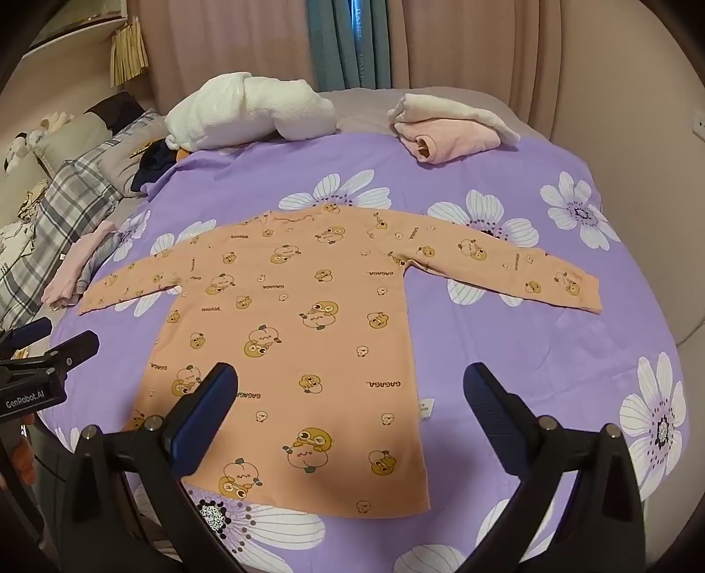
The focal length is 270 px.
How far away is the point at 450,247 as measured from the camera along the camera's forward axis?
39.7 centimetres

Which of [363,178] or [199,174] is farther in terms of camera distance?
[199,174]

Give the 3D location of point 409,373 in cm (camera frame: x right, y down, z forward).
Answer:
(6.0, 9.0, 27.9)

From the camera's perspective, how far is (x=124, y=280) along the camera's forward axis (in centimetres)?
42.1

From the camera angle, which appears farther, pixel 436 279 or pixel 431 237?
pixel 431 237

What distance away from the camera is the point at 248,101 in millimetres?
480

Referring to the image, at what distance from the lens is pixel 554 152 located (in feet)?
1.679

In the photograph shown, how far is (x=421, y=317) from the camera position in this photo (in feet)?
1.072

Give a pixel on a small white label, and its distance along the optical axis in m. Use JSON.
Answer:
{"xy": [425, 407], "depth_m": 0.254}

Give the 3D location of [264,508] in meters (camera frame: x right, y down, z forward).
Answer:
(-0.087, 0.212, 0.188)

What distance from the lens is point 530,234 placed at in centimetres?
41.2

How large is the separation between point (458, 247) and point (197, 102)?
71.3 cm

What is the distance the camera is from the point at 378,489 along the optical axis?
0.202 meters

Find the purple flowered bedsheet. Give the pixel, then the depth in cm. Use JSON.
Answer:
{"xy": [506, 352], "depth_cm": 28.2}

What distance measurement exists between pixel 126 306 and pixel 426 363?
20.54 inches

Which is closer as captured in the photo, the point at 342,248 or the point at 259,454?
the point at 259,454

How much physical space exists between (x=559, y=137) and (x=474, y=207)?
48.80 inches

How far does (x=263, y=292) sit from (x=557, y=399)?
0.412 metres

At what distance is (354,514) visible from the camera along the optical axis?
18.5 cm

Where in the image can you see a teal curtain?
(339, 39)
